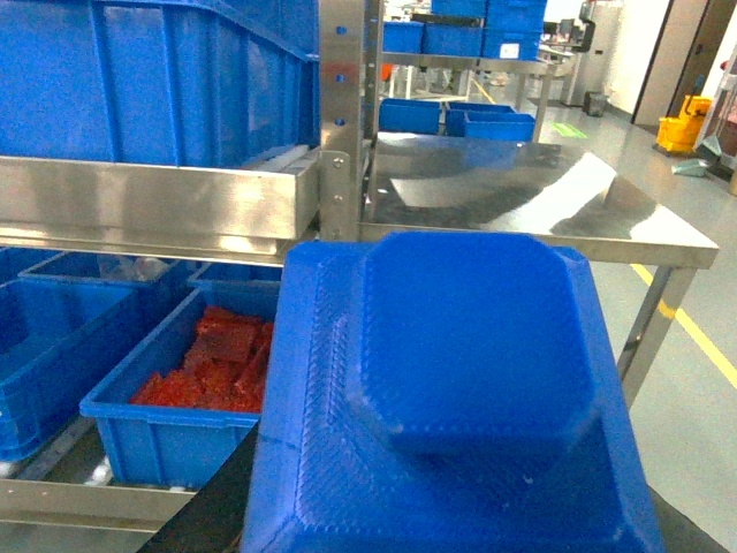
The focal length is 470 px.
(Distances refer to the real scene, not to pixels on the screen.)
Please give distance of pixel (252, 408) from pixel (212, 422).
0.172 m
Compute the depth of pixel (395, 480) in camera coordinates.
0.065 m
what depth is pixel (215, 385) at
0.917 m
